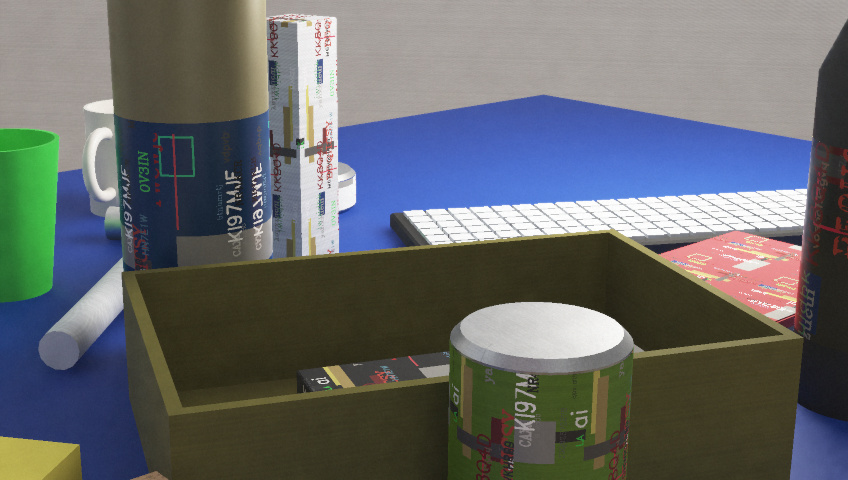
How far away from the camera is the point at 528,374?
472mm

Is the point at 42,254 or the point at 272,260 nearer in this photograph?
the point at 272,260

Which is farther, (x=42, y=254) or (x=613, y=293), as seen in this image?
(x=42, y=254)

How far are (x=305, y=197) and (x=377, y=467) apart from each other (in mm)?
358

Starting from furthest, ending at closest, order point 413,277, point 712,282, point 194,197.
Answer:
1. point 712,282
2. point 413,277
3. point 194,197

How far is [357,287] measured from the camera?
72.7 centimetres

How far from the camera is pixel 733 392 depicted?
592 millimetres

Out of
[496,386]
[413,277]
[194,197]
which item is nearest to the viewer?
[496,386]

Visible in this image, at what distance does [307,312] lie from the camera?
721mm

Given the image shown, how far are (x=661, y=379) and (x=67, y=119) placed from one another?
11.547ft

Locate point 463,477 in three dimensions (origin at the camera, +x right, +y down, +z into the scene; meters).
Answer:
(0.016, 0.095, 0.502)

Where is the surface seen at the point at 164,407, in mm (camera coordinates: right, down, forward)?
(-108, 69, 518)

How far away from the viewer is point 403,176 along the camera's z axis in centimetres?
123.4

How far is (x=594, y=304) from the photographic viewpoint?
2.564ft

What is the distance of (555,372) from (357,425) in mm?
104

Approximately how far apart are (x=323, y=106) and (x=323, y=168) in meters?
0.044

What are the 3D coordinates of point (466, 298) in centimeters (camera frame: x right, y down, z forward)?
(2.6, 3.5, 75.2)

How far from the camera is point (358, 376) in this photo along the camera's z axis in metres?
0.637

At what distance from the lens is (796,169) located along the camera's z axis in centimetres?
127.7

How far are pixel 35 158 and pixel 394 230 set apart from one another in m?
0.310

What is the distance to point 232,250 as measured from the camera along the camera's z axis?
27.87 inches

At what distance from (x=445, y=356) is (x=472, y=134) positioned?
0.795 meters

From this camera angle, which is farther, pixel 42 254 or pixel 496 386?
pixel 42 254
